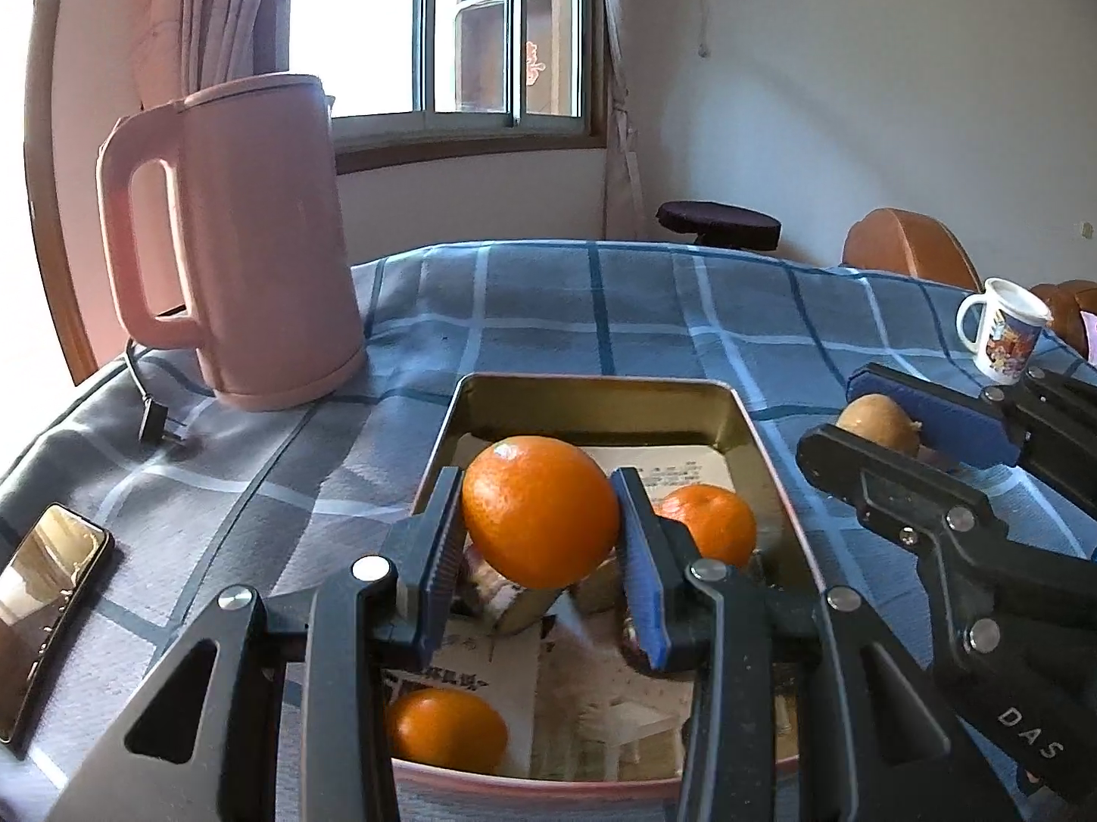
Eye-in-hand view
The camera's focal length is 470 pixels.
<question>distance camera the pink electric kettle</question>
<answer>Roughly 275 mm from the viewpoint.</answer>
<question>Can you estimate how wide the orange located at x=540, y=509 actually is?</question>
<answer>Somewhere near 33 mm.</answer>
